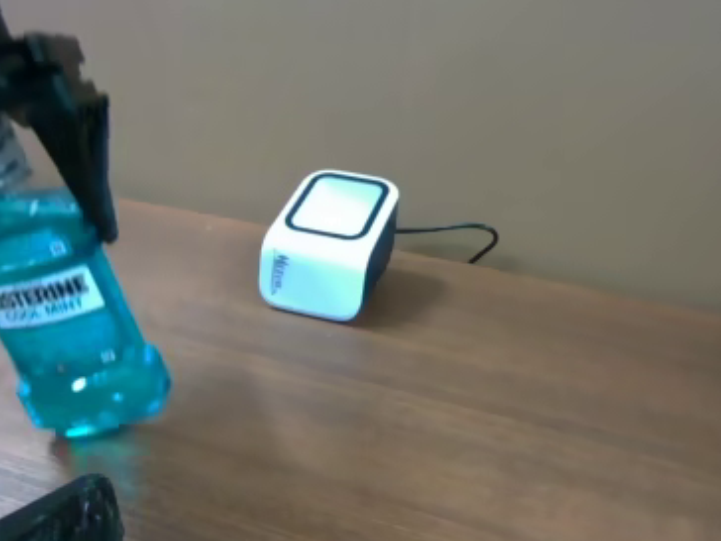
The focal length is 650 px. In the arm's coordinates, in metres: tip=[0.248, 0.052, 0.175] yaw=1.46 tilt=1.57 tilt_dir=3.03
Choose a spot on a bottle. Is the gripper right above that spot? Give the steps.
Bottle: pixel (56, 324)
Going straight down, the gripper lands: below the image
Offset right in the image: about -0.181 m
Offset up in the image: about 0.210 m
Image right, in the arm's axes = (cos(yaw), sin(yaw)) = (cos(1.46), sin(1.46)) = (0.111, 0.994)
Image up, in the arm's axes = (-sin(yaw), cos(yaw)) = (-0.994, 0.111)
Move = offset right * image right + offset up * image up = -0.181 * (0.111, 0.994) + 0.210 * (-0.994, 0.111) = (-0.229, -0.157) m
Target = tip + move = (0.248, 0.052) + (-0.229, -0.157) = (0.019, -0.105) m
Distance to move = sqrt((-0.229)^2 + (-0.157)^2) = 0.278 m
Lined up (within 0.02 m)? 0.278 >= 0.02, so no
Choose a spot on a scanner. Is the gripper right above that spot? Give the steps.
Scanner: pixel (329, 244)
Going straight down, the gripper lands: below the image
Offset right in the image: about -0.069 m
Offset up in the image: about 0.397 m
Image right, in the arm's axes = (cos(yaw), sin(yaw)) = (cos(1.46), sin(1.46)) = (0.111, 0.994)
Image up, in the arm's axes = (-sin(yaw), cos(yaw)) = (-0.994, 0.111)
Move = offset right * image right + offset up * image up = -0.069 * (0.111, 0.994) + 0.397 * (-0.994, 0.111) = (-0.402, -0.025) m
Target = tip + move = (0.248, 0.052) + (-0.402, -0.025) = (-0.154, 0.027) m
Distance to move = sqrt((-0.402)^2 + (-0.025)^2) = 0.403 m
Lined up (within 0.02 m)? 0.403 >= 0.02, so no
